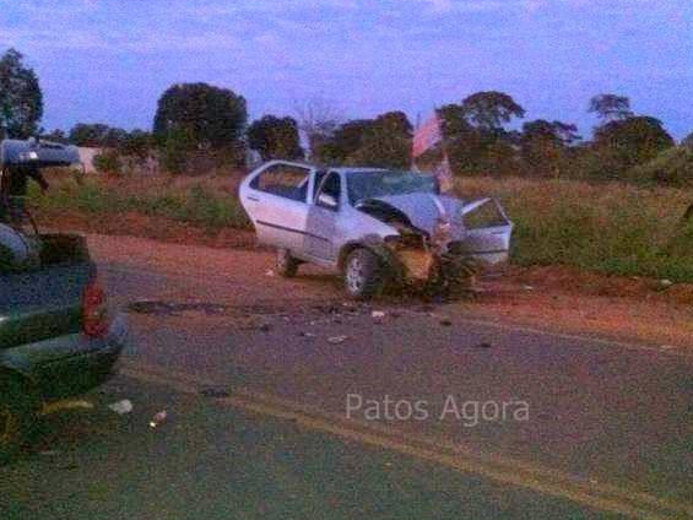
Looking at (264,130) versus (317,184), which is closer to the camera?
(317,184)

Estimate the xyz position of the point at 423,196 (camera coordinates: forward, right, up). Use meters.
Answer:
(13.51, 0.93, 0.76)

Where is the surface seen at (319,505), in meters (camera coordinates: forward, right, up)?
(5.75, -0.14, -1.27)

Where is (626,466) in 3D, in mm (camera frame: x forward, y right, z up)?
(6616, 1641, -1214)

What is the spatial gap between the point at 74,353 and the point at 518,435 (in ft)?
9.43

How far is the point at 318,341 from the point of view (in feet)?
34.7

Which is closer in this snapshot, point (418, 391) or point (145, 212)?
point (418, 391)

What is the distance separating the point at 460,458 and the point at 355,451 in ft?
2.08

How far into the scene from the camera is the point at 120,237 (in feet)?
72.4

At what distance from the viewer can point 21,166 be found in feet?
23.6

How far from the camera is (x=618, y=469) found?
21.5 ft

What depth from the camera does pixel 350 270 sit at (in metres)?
13.6

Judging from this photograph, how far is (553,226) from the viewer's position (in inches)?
715

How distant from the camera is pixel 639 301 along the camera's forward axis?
1420cm

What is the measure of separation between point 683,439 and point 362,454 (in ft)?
7.12

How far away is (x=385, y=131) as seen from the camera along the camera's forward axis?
3468 centimetres

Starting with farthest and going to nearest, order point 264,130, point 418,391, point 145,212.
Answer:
point 264,130 → point 145,212 → point 418,391

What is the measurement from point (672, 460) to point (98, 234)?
17.3 metres

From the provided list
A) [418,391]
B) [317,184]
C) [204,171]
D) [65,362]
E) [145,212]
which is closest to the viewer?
[65,362]

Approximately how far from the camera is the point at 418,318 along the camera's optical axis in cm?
1221

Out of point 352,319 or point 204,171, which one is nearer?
point 352,319

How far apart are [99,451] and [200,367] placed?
2.52m

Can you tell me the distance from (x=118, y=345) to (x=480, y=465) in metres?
2.32
